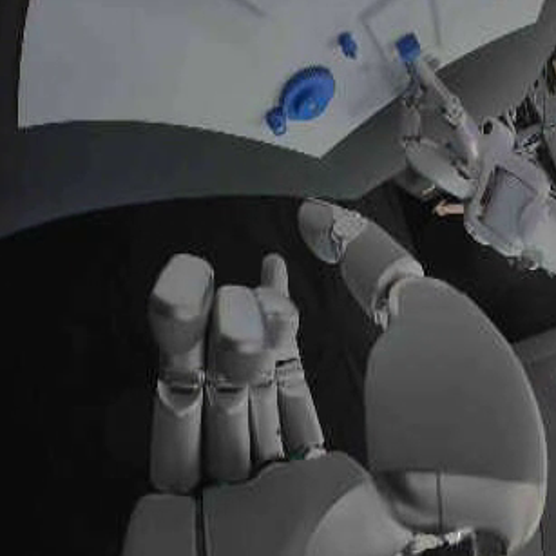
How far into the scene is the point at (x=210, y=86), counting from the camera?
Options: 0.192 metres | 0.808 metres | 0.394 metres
0.192 metres
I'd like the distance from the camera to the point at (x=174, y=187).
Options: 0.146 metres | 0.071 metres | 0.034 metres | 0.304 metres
0.304 metres
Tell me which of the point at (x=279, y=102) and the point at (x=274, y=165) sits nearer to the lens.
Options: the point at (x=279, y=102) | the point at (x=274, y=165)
the point at (x=279, y=102)
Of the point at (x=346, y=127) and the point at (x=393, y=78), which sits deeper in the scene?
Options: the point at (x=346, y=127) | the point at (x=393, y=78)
the point at (x=346, y=127)
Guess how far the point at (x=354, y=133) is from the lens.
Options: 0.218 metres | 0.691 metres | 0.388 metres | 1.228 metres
0.388 metres
